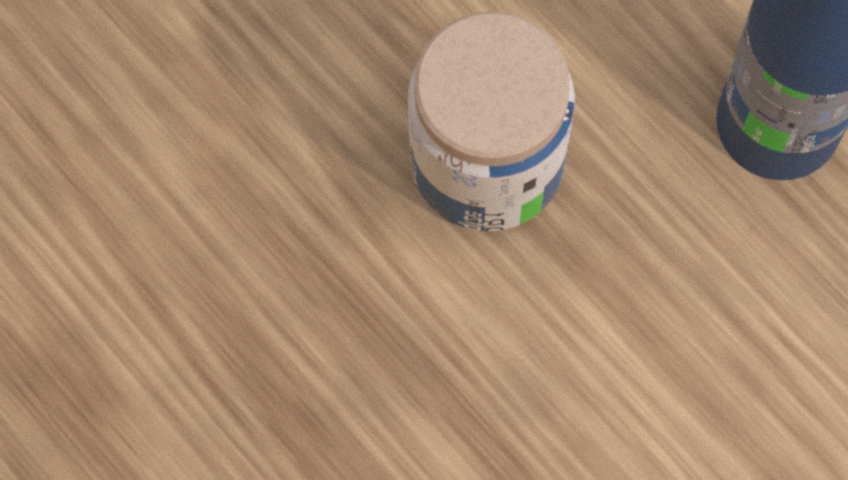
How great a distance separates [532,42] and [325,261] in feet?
0.51

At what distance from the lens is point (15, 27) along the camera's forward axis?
1.09 metres

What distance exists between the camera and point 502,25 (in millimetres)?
974

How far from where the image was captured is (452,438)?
102.9 cm

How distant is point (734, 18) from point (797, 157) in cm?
9.1

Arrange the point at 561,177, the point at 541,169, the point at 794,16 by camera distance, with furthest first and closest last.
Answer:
the point at 561,177
the point at 541,169
the point at 794,16

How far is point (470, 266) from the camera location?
41.44 inches

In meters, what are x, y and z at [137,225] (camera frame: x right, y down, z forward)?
(-0.134, -0.007, 1.060)

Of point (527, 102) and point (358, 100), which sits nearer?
point (527, 102)

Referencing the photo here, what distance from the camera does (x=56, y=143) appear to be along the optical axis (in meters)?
1.07

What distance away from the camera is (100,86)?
1080 millimetres

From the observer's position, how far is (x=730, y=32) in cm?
108.5

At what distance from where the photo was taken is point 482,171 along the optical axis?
0.97 m

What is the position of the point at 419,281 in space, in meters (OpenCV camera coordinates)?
(-0.002, 0.019, 1.051)

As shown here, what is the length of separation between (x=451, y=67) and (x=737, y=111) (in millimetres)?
140

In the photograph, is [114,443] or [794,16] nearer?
[794,16]

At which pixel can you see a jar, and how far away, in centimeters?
(489, 120), 96.1 centimeters

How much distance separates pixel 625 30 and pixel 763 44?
154 millimetres
